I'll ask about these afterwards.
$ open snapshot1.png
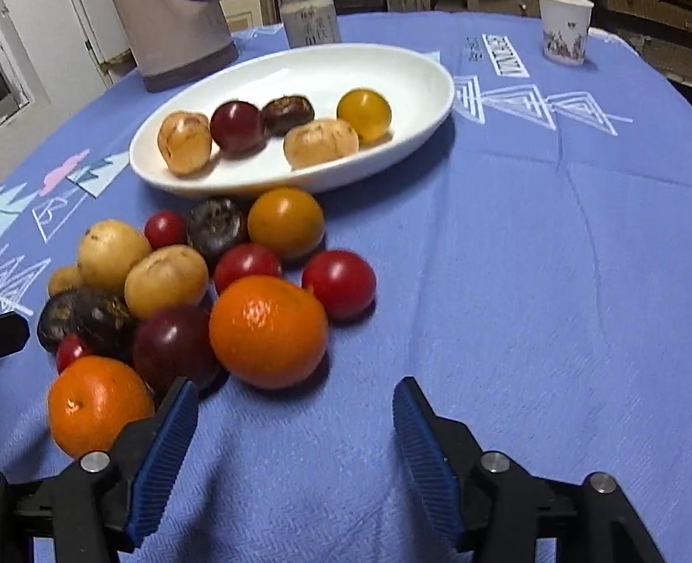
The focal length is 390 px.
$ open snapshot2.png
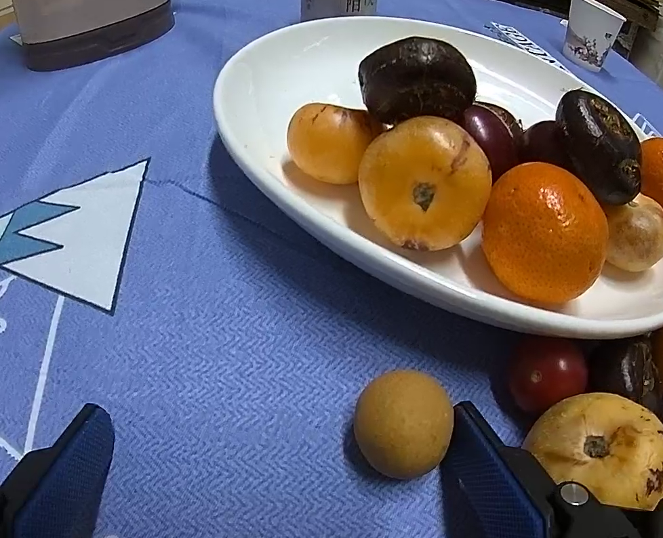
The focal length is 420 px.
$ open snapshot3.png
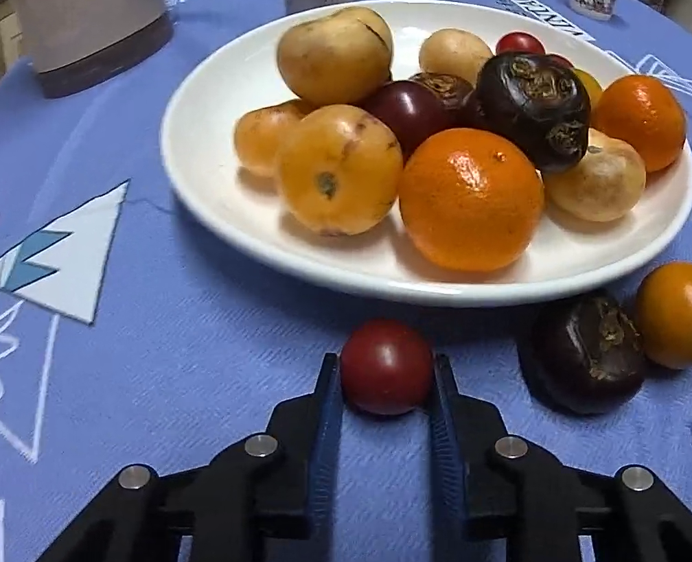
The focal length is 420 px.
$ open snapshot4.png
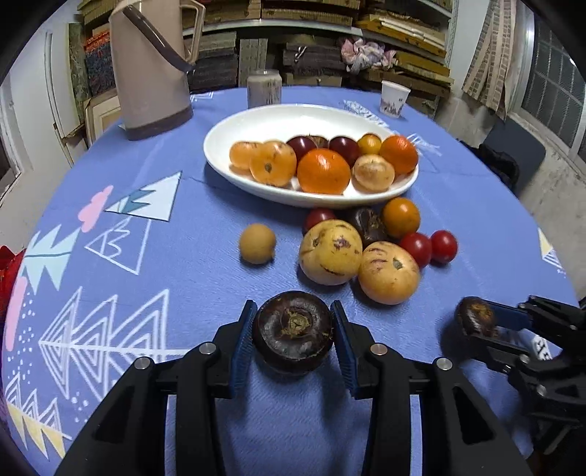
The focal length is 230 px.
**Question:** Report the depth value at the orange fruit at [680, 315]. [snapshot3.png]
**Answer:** Approximately 10.2 cm.

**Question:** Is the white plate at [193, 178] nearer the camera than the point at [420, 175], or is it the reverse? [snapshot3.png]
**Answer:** The point at [420, 175].

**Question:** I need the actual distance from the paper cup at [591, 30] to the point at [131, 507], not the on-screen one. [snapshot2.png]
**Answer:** Approximately 55.5 cm.

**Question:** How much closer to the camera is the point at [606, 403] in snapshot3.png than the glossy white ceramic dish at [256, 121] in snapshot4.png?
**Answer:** 19.1 cm.

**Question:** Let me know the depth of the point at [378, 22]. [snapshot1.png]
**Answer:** Approximately 52.4 cm.

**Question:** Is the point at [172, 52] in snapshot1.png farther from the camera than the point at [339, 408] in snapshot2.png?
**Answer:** Yes.

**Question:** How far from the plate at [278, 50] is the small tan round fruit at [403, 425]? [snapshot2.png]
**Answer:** Approximately 20.5 cm.

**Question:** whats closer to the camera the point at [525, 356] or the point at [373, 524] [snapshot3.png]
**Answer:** The point at [373, 524].

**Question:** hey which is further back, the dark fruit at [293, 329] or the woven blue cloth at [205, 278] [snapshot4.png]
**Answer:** The woven blue cloth.

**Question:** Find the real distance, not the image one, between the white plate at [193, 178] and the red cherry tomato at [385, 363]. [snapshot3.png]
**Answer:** Approximately 9.9 cm.

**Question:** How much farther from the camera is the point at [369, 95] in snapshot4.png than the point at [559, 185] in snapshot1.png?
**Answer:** 34.6 cm.

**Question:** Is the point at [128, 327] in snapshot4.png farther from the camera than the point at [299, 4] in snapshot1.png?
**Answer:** No.

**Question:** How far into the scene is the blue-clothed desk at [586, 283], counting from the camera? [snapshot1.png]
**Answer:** Approximately 16.8 cm.

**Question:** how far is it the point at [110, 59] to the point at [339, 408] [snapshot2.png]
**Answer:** Approximately 32.8 cm.

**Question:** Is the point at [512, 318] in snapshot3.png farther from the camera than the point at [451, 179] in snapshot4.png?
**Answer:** No.

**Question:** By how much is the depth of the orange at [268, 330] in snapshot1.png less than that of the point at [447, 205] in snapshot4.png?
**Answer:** 10.6 cm.

